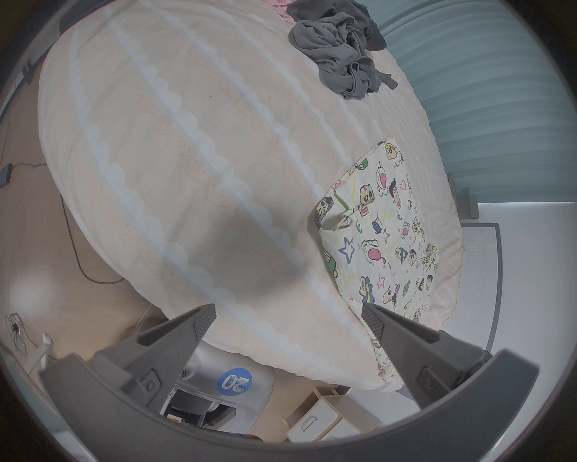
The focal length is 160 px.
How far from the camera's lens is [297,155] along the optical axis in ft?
0.547

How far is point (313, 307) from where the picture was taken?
0.578 ft

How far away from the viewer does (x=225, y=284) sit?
0.129 meters

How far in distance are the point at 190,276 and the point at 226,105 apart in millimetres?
165

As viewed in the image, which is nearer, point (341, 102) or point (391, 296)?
point (341, 102)

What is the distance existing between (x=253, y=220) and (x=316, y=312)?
5.30 inches

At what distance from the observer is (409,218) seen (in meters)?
0.319

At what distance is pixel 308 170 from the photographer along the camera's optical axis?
6.86 inches

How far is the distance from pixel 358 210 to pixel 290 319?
161 mm

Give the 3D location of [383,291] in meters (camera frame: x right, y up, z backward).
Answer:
(0.158, -0.101, -0.224)

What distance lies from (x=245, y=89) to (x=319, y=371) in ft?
1.332

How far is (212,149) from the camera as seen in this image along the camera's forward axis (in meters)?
0.121

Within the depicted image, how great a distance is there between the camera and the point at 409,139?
0.378 metres

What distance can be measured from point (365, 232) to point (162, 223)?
0.765 ft

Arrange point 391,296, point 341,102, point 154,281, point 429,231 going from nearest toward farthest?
point 154,281 → point 341,102 → point 391,296 → point 429,231

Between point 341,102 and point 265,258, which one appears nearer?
point 265,258

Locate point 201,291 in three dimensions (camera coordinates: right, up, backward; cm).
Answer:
(-7.5, -5.2, -12.0)

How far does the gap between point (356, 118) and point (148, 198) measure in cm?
31.8

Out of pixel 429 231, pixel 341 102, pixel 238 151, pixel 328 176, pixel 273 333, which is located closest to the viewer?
pixel 238 151

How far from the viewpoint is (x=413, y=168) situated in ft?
1.212

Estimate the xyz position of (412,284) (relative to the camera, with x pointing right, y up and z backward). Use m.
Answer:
(0.345, -0.148, -0.347)

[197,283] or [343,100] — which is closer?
[197,283]

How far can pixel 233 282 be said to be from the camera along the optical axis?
0.435 feet
